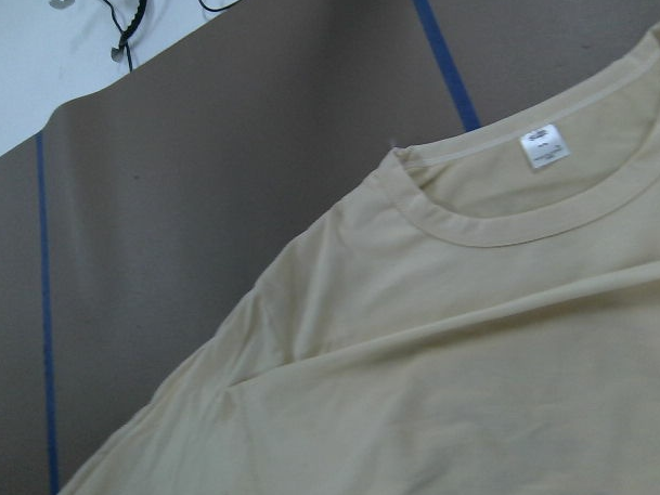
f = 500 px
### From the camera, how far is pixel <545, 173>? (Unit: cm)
roughly 29.5 cm

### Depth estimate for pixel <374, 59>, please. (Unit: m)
roughly 0.368 m

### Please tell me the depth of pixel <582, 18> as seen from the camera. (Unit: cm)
roughly 30.8 cm

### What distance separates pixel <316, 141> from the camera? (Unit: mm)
roughly 373 mm

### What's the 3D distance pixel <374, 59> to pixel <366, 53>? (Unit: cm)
roughly 0.9 cm

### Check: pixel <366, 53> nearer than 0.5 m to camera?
yes

